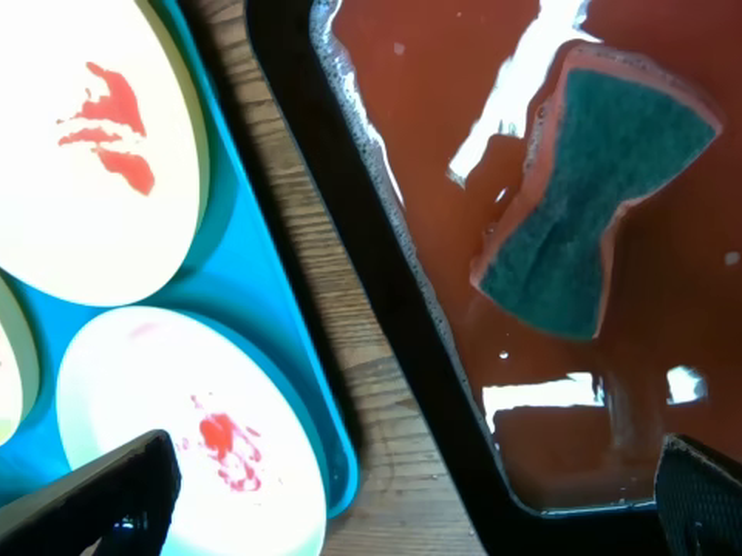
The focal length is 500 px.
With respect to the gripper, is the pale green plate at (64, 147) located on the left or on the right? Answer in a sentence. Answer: To reach the pale green plate at (64, 147), the hand has to go left.
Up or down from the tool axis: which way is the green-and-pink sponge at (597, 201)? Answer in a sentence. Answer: In the gripper's frame, the vertical direction toward the green-and-pink sponge at (597, 201) is up.
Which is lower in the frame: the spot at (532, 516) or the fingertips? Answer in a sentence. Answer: The spot at (532, 516) is lower in the frame.
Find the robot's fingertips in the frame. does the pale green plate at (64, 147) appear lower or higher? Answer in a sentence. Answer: The pale green plate at (64, 147) is higher in the frame.
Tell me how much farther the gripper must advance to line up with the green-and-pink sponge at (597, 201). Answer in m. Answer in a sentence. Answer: The axial distance from the jaws to the green-and-pink sponge at (597, 201) is 0.089 m.
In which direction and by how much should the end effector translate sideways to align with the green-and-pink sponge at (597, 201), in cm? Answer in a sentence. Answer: Centering the tool tip on the green-and-pink sponge at (597, 201) calls for a sideways translation of 6.0 cm to the right.
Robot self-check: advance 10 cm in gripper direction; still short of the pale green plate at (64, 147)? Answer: Yes
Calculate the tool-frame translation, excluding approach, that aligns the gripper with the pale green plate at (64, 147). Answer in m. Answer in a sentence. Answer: The in-plane displacement from the gripper axis to the pale green plate at (64, 147) amounts to 0.178 m to the left and 0.026 m up.
